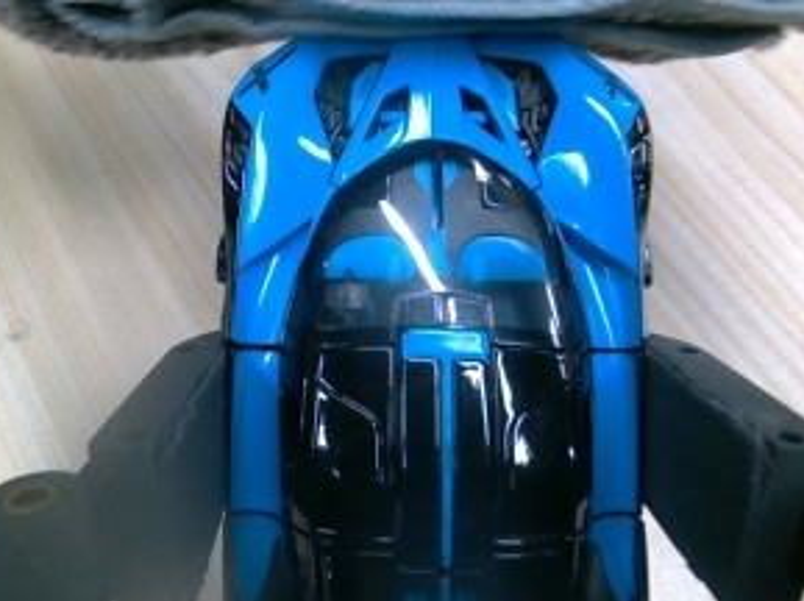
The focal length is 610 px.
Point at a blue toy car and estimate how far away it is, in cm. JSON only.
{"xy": [438, 157], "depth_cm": 8.2}
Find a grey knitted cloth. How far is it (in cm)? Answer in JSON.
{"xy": [646, 31], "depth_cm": 10.1}
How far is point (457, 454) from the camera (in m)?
0.073
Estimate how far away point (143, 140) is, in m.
0.172
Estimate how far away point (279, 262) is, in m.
0.081
